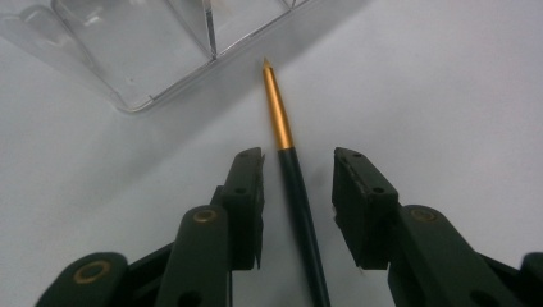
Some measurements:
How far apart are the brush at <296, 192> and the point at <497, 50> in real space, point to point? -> Looks like 5.1 inches.
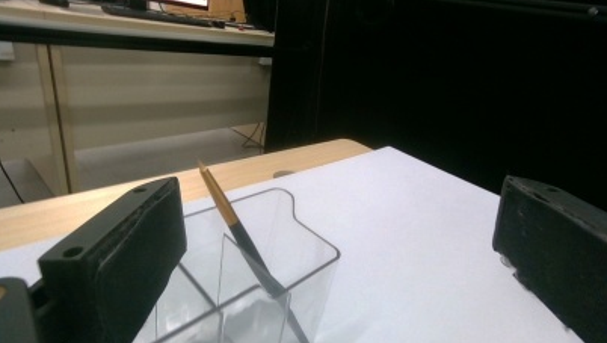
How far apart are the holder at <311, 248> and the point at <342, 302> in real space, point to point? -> Looks like 3.6 inches.
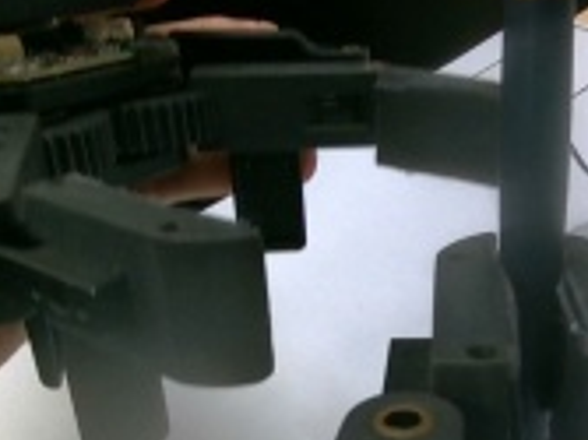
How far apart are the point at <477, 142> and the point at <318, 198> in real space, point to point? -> Looks like 11.7 inches.
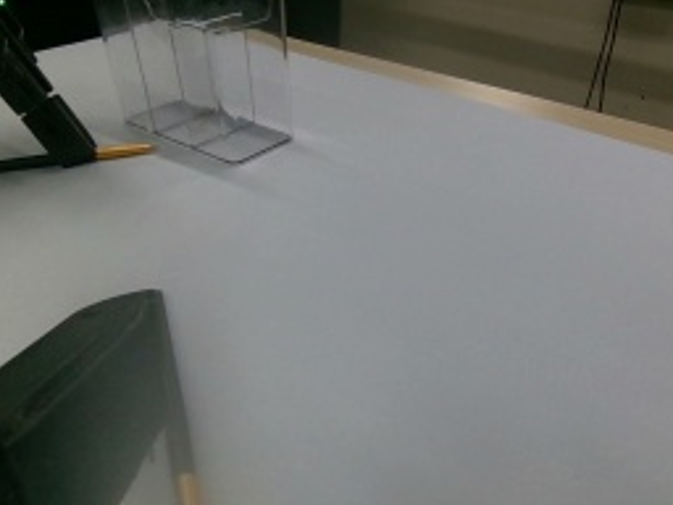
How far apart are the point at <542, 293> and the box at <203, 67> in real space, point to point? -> Looks like 9.3 inches.
